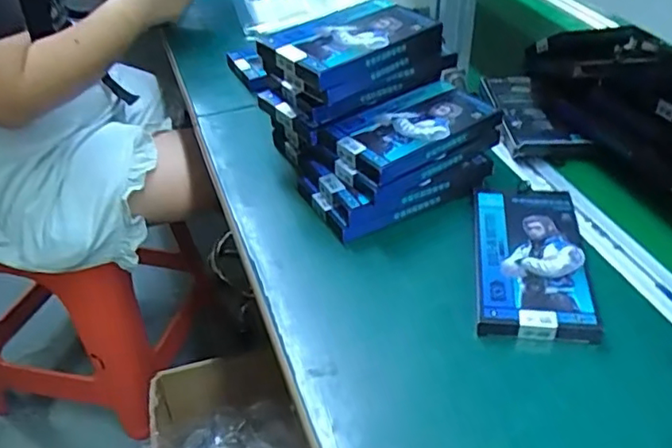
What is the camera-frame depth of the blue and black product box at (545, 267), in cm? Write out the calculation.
Edge pixels: (540, 191), (540, 339)
Actual span across the view ≈ 12.9 cm
Apparent span = 339 - 191 = 148 px
Focal length ≈ 600 px
Distance from the camera = focal length × actual span / apparent span = 600 × 12.9 / 148 = 52.3 cm
